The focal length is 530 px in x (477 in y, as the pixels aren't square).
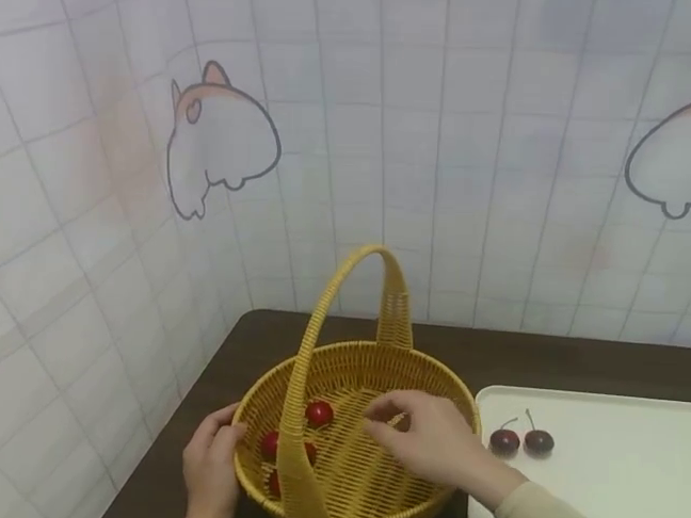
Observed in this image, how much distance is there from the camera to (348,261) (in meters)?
0.433

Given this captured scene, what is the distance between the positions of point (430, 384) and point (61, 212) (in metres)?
0.414

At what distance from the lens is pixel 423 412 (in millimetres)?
458

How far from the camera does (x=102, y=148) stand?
45.8 cm

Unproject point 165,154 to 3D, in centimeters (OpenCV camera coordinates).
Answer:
(-17.6, -11.3, 55.8)

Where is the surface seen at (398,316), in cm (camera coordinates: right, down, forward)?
(6.2, 7.3, 60.3)

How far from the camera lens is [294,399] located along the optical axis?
379 mm

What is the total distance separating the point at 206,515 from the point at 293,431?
0.180 m

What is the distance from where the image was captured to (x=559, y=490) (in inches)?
20.60

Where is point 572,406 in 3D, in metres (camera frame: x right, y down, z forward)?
(0.275, 0.198, 0.606)

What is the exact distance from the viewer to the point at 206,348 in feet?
2.434

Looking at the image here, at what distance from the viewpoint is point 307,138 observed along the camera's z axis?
675 mm

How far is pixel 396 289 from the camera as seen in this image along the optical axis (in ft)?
1.913

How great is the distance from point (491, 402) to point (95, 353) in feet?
1.444

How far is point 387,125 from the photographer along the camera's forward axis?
2.087 feet

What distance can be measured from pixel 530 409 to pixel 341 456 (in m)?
0.235
